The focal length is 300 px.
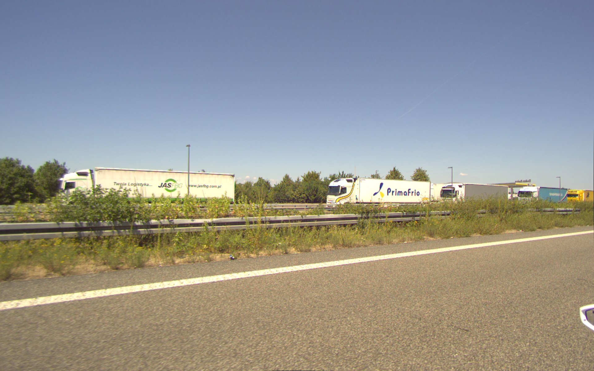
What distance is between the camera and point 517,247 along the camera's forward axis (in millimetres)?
8171

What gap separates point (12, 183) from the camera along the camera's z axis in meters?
31.7

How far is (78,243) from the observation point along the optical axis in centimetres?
533

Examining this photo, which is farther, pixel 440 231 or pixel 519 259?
pixel 440 231

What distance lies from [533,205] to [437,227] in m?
9.17

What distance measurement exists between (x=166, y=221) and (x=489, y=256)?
7287 mm

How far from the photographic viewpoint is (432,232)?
997 cm

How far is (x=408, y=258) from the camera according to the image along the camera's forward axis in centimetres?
656

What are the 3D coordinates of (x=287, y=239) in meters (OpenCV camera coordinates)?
(-0.29, 1.22, 7.39)

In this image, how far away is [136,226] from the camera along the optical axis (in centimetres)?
666

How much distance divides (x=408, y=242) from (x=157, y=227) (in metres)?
6.57

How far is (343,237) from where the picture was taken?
8.07m

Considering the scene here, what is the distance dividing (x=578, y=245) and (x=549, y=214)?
8246 mm

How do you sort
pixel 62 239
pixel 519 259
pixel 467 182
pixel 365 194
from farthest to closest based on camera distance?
pixel 467 182 > pixel 365 194 > pixel 519 259 > pixel 62 239

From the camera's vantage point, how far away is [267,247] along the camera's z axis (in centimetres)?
697

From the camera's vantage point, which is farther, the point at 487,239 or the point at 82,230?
the point at 487,239

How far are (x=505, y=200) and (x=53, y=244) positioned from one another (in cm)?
1668

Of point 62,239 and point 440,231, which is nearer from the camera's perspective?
point 62,239

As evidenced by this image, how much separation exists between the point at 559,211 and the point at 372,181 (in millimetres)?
21955

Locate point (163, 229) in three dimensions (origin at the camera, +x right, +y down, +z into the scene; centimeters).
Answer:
(-305, 90, 683)

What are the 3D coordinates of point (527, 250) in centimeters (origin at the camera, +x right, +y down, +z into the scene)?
(589, 156, 787)

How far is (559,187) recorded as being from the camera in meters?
67.2

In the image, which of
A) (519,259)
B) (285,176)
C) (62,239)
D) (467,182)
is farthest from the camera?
(285,176)
